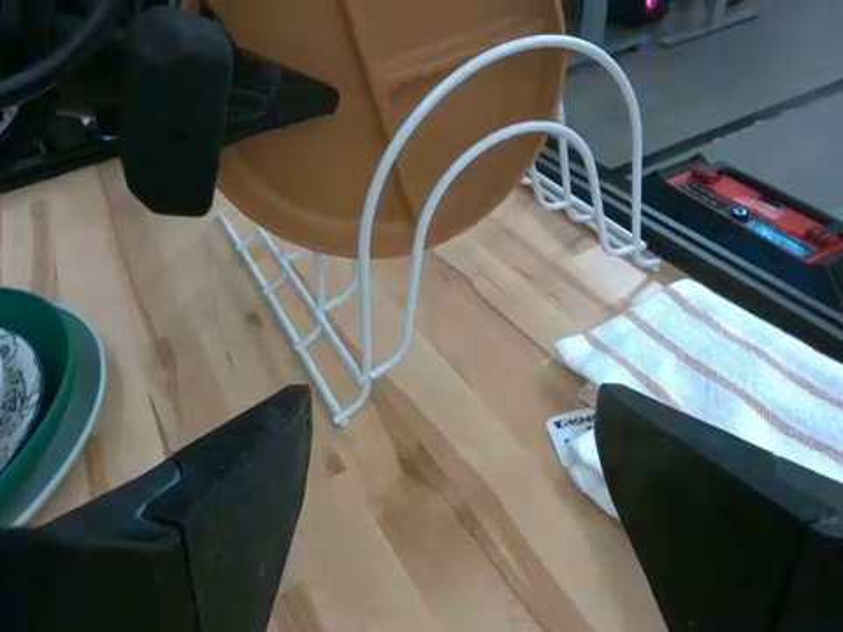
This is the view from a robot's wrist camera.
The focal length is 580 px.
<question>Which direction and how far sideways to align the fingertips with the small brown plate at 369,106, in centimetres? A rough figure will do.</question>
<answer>Just about 4cm to the left.</answer>
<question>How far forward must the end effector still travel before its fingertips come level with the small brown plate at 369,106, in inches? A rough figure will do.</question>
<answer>It's 8in.</answer>
